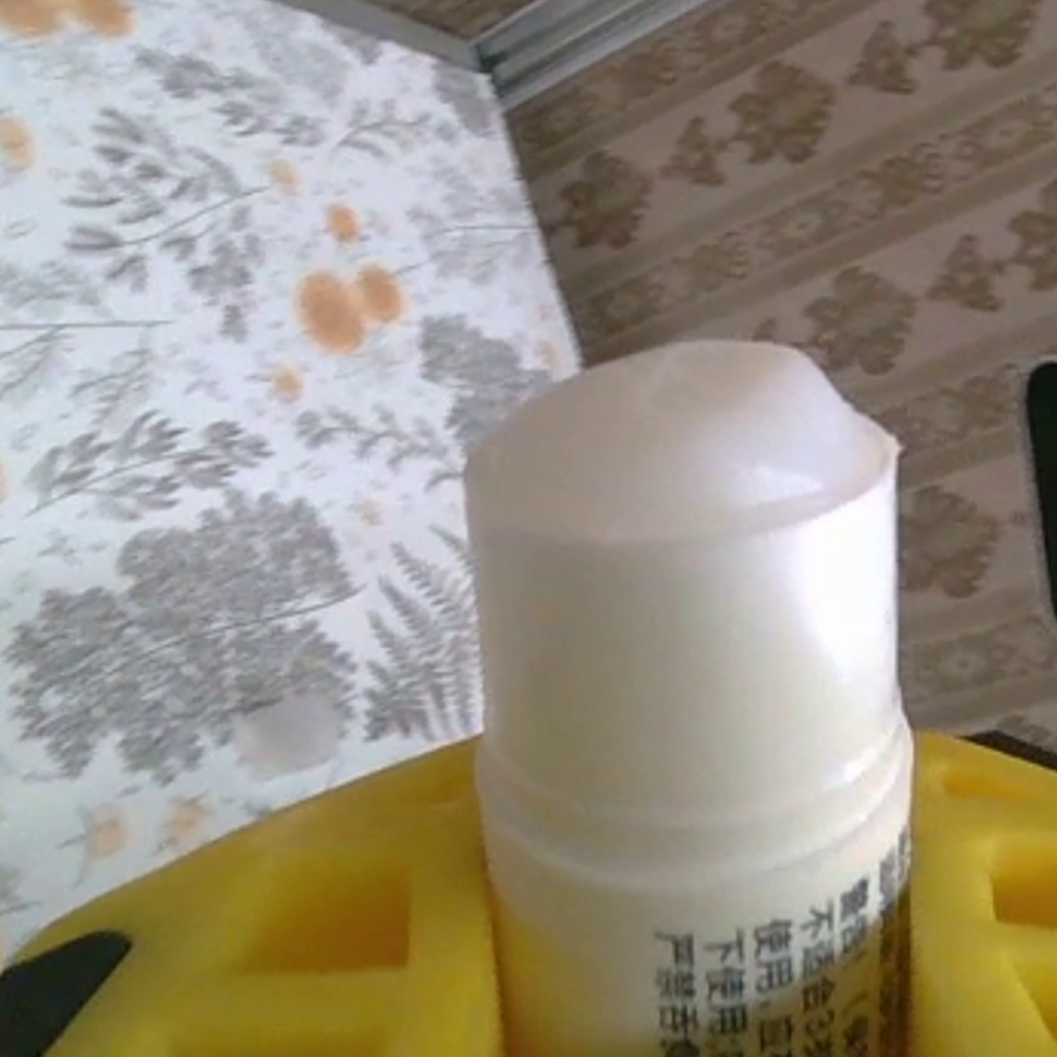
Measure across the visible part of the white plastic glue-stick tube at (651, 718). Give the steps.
True size ≈ 2.2 cm
Edges: (488, 724), (900, 710)
Apparent size = √((900 - 488)² + (724 - 710)²) = 412 px
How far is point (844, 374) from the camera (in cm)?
73.4
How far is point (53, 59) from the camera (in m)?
0.461
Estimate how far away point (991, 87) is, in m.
0.698
